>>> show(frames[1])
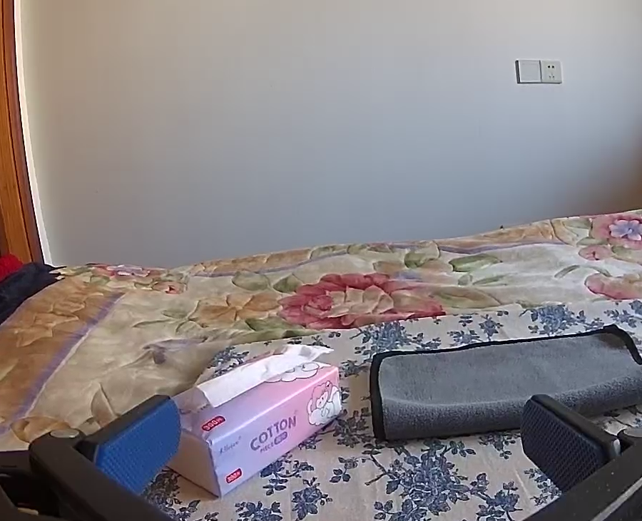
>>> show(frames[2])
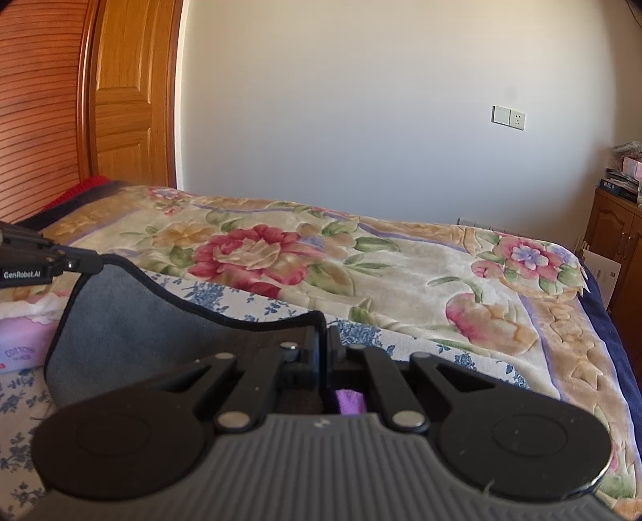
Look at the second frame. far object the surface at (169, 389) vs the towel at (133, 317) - the towel at (133, 317)
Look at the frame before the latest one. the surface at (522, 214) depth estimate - 1.83 m
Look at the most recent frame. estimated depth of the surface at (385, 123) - 1.31 m
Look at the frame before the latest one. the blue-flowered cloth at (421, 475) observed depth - 0.39 m
